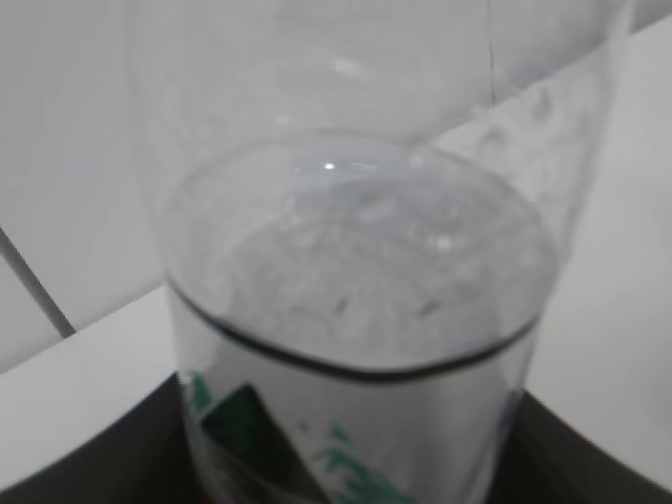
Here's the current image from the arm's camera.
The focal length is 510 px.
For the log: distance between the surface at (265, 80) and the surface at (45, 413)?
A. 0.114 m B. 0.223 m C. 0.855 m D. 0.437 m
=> B
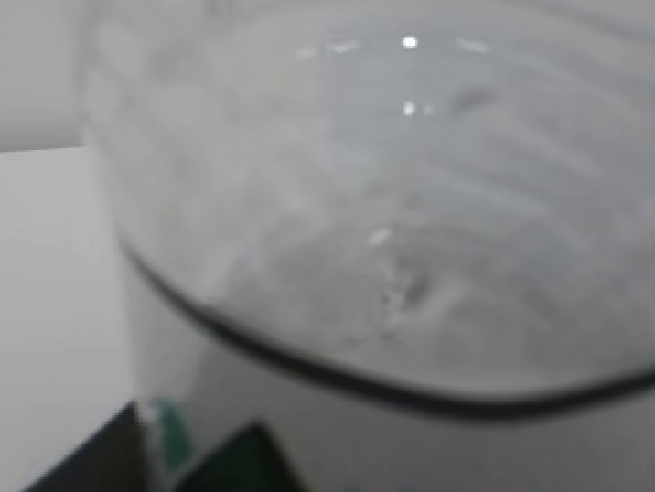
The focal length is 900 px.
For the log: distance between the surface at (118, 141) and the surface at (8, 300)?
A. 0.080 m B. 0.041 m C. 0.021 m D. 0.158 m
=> A
